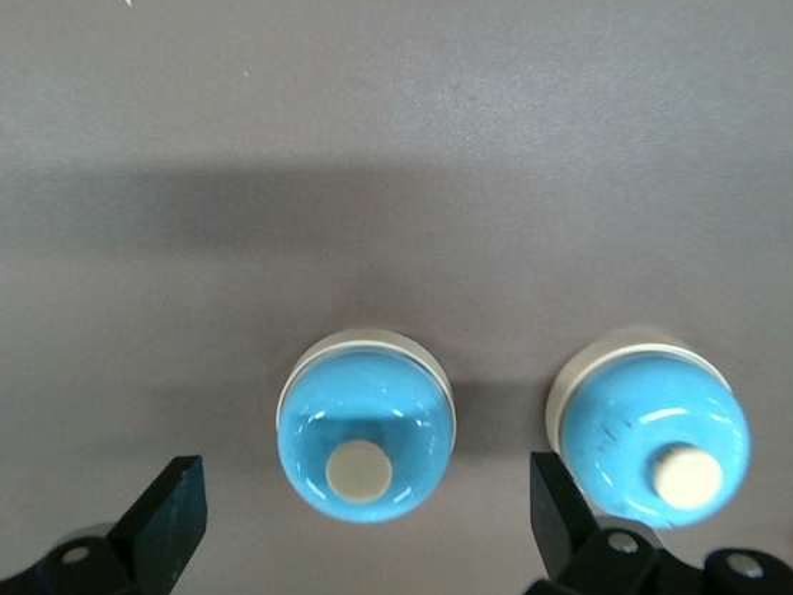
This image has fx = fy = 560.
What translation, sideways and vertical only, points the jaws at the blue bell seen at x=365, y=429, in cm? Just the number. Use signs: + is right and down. -0.1, -0.8
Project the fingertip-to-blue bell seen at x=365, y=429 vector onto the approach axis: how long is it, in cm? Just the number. 0.6
